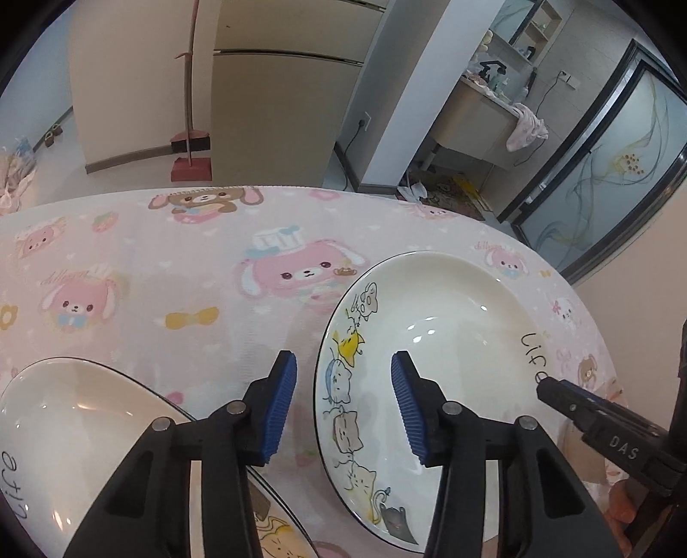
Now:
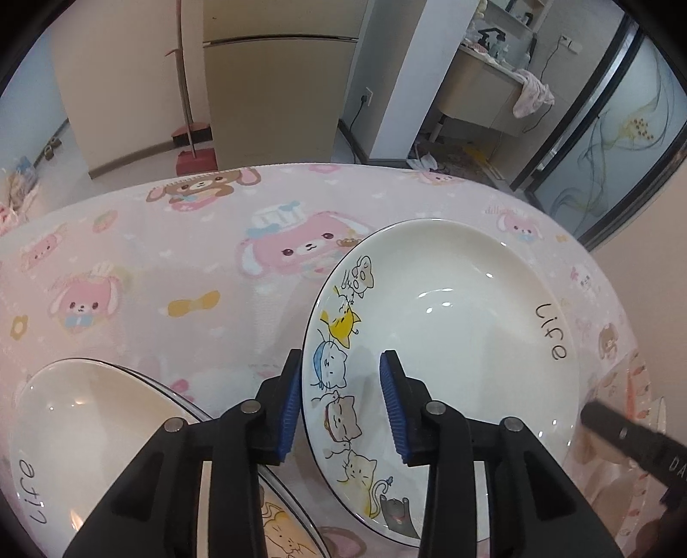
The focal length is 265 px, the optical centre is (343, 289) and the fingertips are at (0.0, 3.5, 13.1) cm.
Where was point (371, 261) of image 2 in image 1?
[377, 287]
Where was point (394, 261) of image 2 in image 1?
[397, 289]
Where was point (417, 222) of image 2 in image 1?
[418, 255]
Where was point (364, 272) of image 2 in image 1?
[370, 297]
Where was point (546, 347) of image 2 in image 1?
[530, 373]
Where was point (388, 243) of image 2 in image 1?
[393, 272]
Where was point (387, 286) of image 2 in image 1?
[389, 312]
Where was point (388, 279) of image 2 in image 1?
[391, 305]
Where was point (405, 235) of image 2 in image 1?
[408, 265]
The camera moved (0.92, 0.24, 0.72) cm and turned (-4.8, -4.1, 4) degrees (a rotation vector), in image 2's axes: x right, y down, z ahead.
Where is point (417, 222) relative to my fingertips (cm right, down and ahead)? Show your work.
Same point in image 1: (418, 255)
Lens distortion: too large to triangulate
Depth ~ 15.7 cm
Right of the camera ~ 4.6 cm
Down from the camera ~ -4.2 cm
From the fingertips = (right, down, depth) - fingertips = (4.6, -4.2, 15.7) - (0.0, 3.5, 13.1) = (4.6, -7.7, 2.6) cm
Between the fingers? no
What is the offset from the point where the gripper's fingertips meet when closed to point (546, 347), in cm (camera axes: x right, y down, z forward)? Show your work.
Same point in image 1: (530, 373)
Lens distortion: too large to triangulate
Depth ~ 15.4 cm
Right of the camera ~ 15.5 cm
Down from the camera ~ 4.4 cm
From the fingertips = (right, down, depth) - fingertips = (15.5, 4.4, 15.4) - (0.0, 3.5, 13.1) = (15.5, 0.9, 2.3) cm
Between the fingers? no
